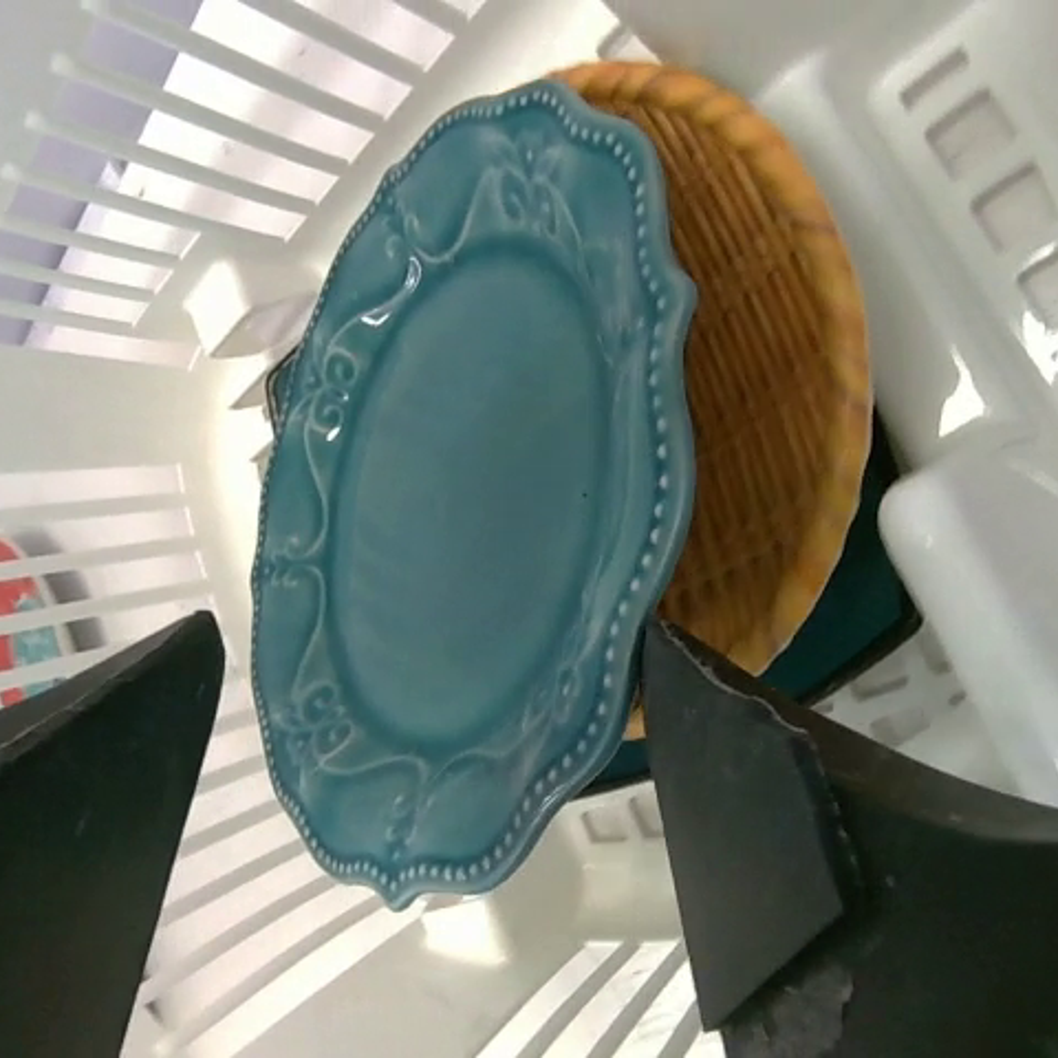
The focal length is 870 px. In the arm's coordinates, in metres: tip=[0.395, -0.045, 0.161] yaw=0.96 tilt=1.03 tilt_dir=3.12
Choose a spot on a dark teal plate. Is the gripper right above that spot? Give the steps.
Dark teal plate: pixel (862, 629)
Where the gripper would land: (564, 610)
Error right in the picture ~ 0.032 m
Error up in the picture ~ -0.011 m
Picture right, in the arm's axes = (cos(yaw), sin(yaw)) = (cos(0.96), sin(0.96)) = (0.574, 0.819)
Picture up, in the arm's axes = (-sin(yaw), cos(yaw)) = (-0.819, 0.574)
Move = error right * picture right + error up * picture up = 0.032 * (0.574, 0.819) + (-0.011) * (-0.819, 0.574) = (0.027, 0.020) m
New position = tip + move = (0.395, -0.045) + (0.027, 0.020) = (0.422, -0.025) m
Distance to move = sqrt(0.027**2 + 0.020**2) = 0.034 m
Lined up (within 0.02 m)? 0.034 >= 0.02, so no
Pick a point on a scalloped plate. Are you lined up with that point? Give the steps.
Scalloped plate: pixel (474, 472)
Where the gripper would land: (564, 610)
Error right in the picture ~ -0.030 m
Error up in the picture ~ 0.028 m
Picture right, in the arm's axes = (cos(yaw), sin(yaw)) = (cos(0.96), sin(0.96)) = (0.574, 0.819)
Picture up, in the arm's axes = (-sin(yaw), cos(yaw)) = (-0.819, 0.574)
Move = error right * picture right + error up * picture up = -0.030 * (0.574, 0.819) + 0.028 * (-0.819, 0.574) = (-0.040, -0.008) m
New position = tip + move = (0.395, -0.045) + (-0.040, -0.008) = (0.355, -0.053) m
Distance to move = sqrt((-0.040)**2 + (-0.008)**2) = 0.041 m
Lined up (within 0.02 m)? 0.041 >= 0.02, so no
